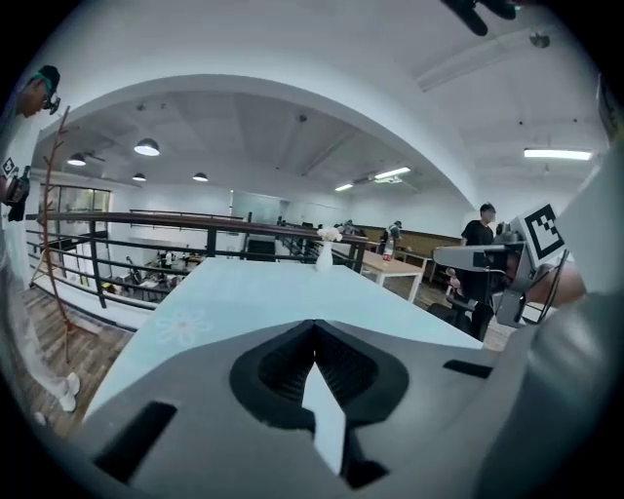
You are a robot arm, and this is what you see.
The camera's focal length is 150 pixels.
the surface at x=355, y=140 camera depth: 3.2 m.
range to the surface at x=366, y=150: 3.6 m.
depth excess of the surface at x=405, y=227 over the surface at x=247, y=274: 3.8 m.
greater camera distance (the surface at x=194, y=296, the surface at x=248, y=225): The surface at x=248, y=225.
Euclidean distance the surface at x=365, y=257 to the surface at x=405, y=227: 3.9 m.
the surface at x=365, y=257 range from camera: 1.8 m.
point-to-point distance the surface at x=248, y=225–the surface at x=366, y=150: 4.2 m.
